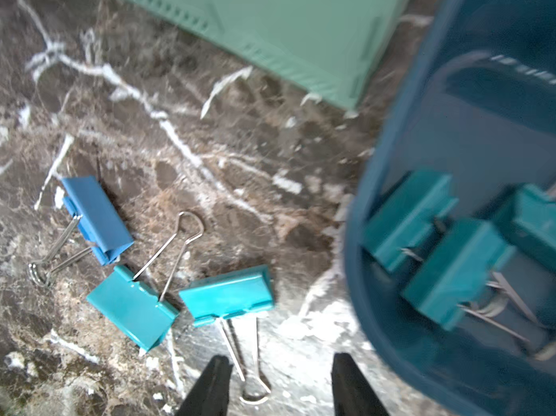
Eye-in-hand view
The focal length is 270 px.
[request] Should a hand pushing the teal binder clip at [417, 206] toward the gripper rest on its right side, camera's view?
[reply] Yes.
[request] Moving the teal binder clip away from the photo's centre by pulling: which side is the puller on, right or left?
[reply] Right.
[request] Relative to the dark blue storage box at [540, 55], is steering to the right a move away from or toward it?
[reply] Toward.
